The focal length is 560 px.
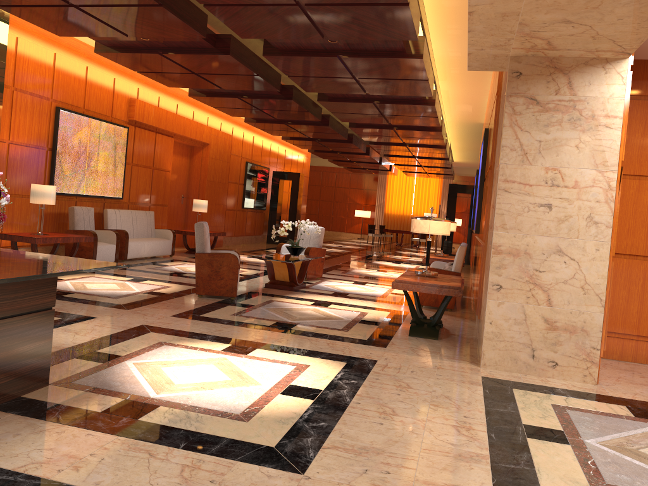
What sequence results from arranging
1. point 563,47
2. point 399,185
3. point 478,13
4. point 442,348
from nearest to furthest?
point 478,13, point 563,47, point 442,348, point 399,185

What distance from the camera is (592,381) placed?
15.4ft

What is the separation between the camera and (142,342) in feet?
15.6

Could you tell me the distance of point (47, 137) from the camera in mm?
9166

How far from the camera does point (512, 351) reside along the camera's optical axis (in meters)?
4.85

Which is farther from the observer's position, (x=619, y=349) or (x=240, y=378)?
(x=619, y=349)

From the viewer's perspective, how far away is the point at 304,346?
16.8 ft

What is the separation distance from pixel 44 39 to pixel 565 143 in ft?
26.4

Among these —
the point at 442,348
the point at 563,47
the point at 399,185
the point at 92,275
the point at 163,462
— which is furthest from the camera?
the point at 399,185

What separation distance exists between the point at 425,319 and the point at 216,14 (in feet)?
13.6

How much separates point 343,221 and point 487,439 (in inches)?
1069

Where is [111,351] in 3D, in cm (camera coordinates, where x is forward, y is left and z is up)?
(440, 167, -103)

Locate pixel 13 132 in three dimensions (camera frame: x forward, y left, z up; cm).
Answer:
(846, 469, 133)

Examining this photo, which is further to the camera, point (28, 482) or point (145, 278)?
point (145, 278)

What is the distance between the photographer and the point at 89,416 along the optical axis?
3094mm

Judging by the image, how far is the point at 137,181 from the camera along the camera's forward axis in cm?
1171

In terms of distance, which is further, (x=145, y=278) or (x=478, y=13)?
(x=145, y=278)

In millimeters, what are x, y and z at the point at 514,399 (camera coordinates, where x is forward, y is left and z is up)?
(4086, -1386, -1305)

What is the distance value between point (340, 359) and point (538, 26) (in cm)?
305

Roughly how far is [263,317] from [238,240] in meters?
11.3

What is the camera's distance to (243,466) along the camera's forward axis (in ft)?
8.74

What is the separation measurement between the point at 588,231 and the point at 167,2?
4.84 metres

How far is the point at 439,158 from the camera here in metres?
18.4
